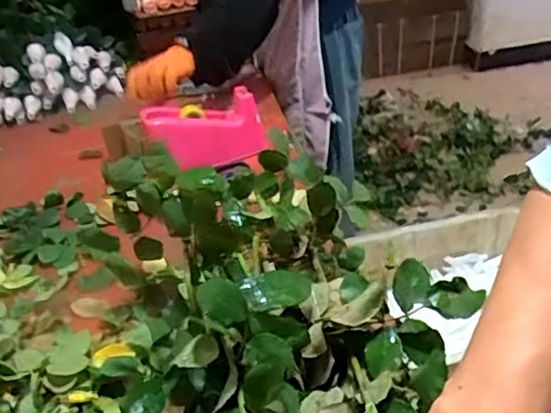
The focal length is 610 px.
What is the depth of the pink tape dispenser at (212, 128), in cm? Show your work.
Opposite edges: (150, 138), (259, 114)
True size: about 18.8 cm
Apparent size = sqrt((259 - 150)^2 + (138 - 114)^2) = 112 px
Depth = focal length * true size / apparent size = 610 * 18.8 / 112 = 102.4 cm
